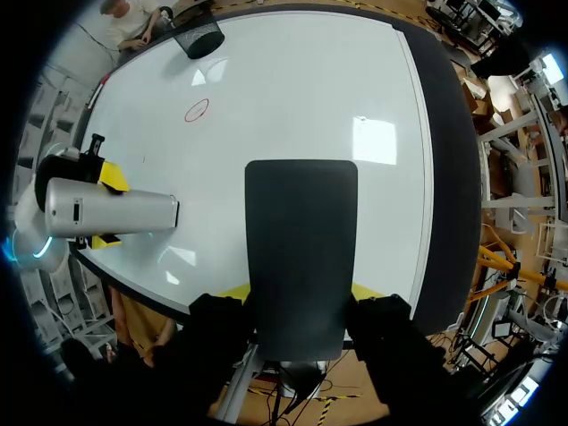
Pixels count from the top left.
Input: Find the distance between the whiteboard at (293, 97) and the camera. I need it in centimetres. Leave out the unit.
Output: 22.0
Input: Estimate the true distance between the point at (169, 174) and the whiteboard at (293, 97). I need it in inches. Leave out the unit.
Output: 8.3
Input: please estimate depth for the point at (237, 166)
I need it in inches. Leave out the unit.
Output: 9.1
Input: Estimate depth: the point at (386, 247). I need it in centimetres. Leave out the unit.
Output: 20.9
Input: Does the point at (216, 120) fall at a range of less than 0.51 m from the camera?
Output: yes
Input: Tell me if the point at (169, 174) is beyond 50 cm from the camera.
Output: no
